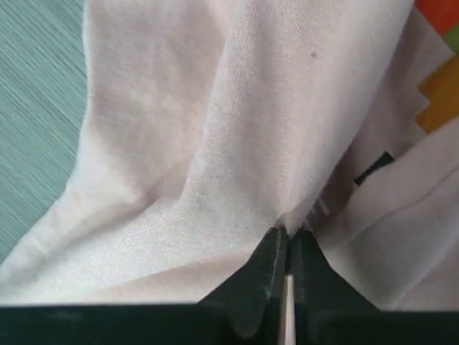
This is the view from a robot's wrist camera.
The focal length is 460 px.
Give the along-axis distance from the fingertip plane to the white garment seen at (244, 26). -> 2.9 cm
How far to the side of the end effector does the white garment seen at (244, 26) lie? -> 1.2 cm to the left
